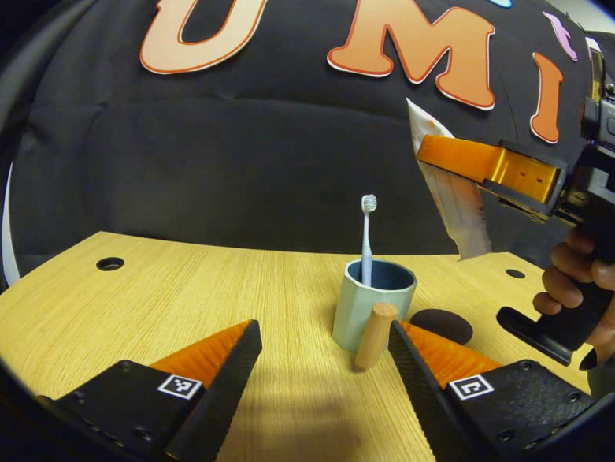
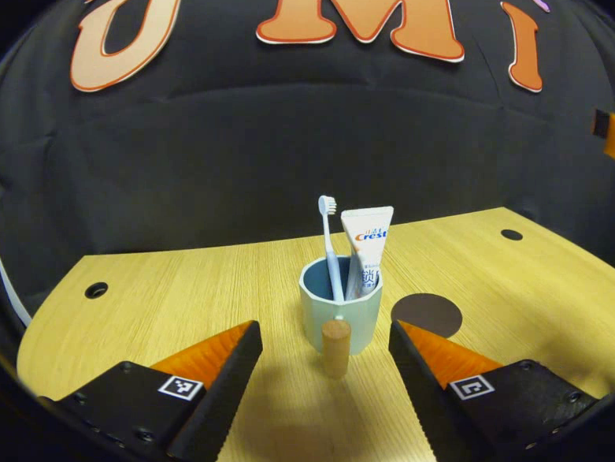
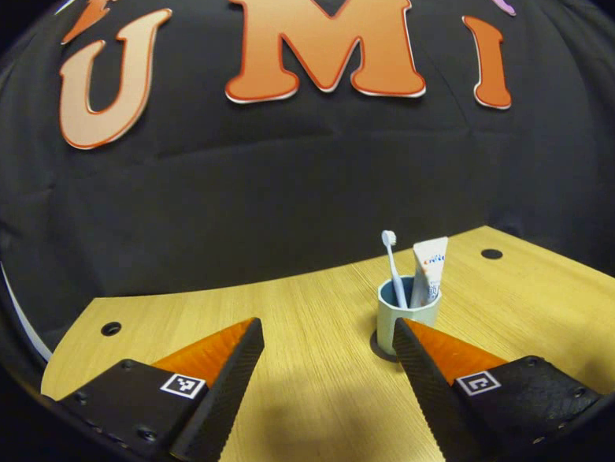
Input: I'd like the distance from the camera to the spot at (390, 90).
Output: Roughly 0.377m
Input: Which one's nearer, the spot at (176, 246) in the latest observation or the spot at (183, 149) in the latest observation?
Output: The spot at (183, 149) in the latest observation
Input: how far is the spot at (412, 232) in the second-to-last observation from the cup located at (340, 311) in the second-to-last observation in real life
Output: Roughly 0.328m
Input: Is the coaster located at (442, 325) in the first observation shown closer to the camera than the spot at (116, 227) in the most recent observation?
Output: Yes
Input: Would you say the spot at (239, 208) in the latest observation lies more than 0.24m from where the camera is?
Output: Yes
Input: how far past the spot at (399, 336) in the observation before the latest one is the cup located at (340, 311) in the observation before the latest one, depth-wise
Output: Roughly 0.082m
